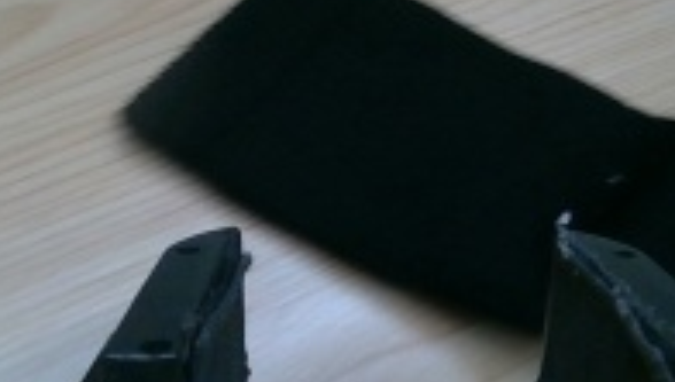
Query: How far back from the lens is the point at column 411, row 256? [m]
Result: Approximately 0.149m.
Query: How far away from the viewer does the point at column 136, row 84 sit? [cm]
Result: Approximately 16.6cm.
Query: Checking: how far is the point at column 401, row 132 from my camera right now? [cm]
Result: Approximately 16.7cm.
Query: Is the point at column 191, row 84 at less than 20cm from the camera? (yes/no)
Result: Yes.
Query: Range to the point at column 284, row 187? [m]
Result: Approximately 0.154m.
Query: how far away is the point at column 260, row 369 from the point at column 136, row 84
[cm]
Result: Approximately 7.2cm.
